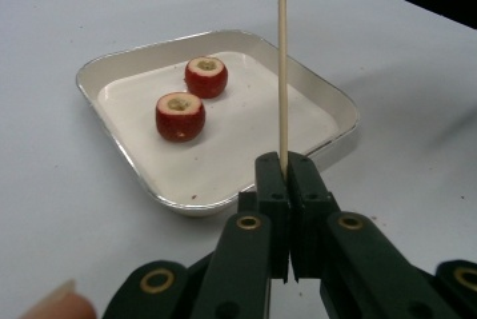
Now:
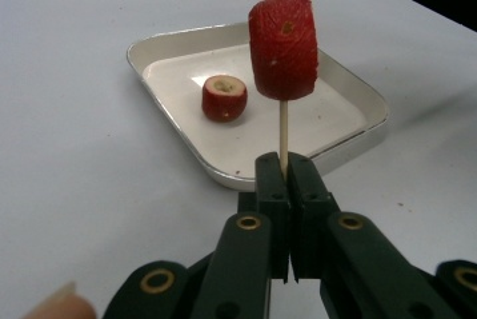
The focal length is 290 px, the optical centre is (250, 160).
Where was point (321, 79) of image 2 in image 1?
[291, 86]
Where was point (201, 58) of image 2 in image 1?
[162, 73]
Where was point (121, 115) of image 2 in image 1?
[71, 143]
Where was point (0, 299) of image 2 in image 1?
out of view
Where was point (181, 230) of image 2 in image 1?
[129, 269]
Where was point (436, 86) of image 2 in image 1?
[413, 83]
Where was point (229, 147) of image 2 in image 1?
[187, 170]
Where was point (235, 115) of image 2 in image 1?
[192, 134]
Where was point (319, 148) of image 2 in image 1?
hidden
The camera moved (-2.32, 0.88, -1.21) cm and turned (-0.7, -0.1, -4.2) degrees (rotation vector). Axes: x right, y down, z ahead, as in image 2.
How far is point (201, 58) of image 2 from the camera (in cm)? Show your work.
Match in image 1: (162, 73)
Lens distortion: small
Corrected for the turn = (162, 73) rotated by (0.7, 0.1, 4.2) degrees = (169, 63)
Disparity in x = 169 - 201 = -32 px
Pixels from centre = 169 - 250 = -81 px
Depth = (focal length * move right - pixels from centre * move ahead) / disparity = (290 * (-2.32) - (-81) * (-1.21)) / (-32) = (-672.8 - 98.01) / (-32) = -770.81 / (-32) = 24.1 cm
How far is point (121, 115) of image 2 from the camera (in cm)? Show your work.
Match in image 1: (71, 143)
Lens distortion: small
Corrected for the turn = (71, 143) rotated by (0.7, 0.1, 4.2) degrees = (73, 126)
Disparity in x = 73 - 121 = -48 px
Pixels from centre = 73 - 250 = -177 px
Depth = (focal length * move right - pixels from centre * move ahead) / disparity = (290 * (-2.32) - (-177) * (-1.21)) / (-48) = (-672.8 - 214.17) / (-48) = -886.97 / (-48) = 18.5 cm
